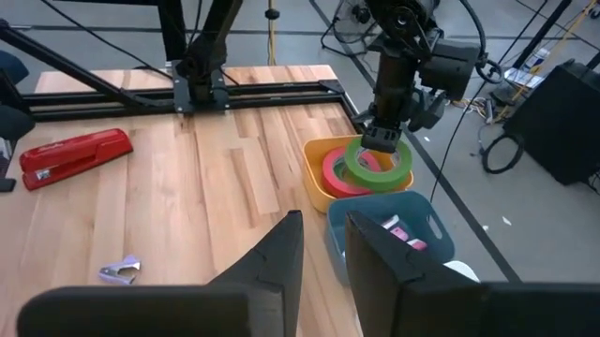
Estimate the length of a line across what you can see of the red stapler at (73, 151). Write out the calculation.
Real size ≈ 6.2 cm
Edges: (69, 139), (80, 171)
Apparent size = √((80 − 69)² + (171 − 139)²) = 34 px
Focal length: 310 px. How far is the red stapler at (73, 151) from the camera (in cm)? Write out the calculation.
Distance = focal length × real size ÷ apparent size = 310 × 6.2 ÷ 34 = 56.5 cm
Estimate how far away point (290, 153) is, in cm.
69.0
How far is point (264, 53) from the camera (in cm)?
259.1
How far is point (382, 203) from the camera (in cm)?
56.8
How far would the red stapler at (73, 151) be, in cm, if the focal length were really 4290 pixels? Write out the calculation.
Distance = focal length × real size ÷ apparent size = 4290 × 6.2 ÷ 34 = 782.3 cm
